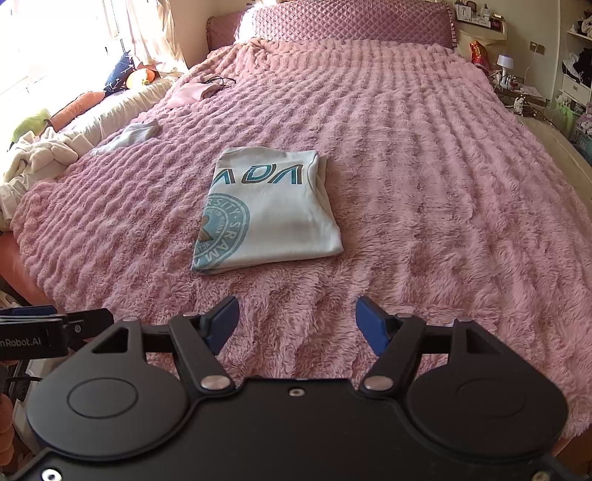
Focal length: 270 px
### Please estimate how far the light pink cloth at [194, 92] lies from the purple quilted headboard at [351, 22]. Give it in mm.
About 1227 millimeters, straight-line.

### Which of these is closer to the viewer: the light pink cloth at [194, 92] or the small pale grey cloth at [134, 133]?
The small pale grey cloth, I think.

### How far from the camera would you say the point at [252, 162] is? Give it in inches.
That's 24.2 inches.

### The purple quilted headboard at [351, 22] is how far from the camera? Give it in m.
It's 1.472 meters away.

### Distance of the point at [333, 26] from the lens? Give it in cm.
Roughly 151.8 centimeters.

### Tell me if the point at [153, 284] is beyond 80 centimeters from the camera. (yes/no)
no

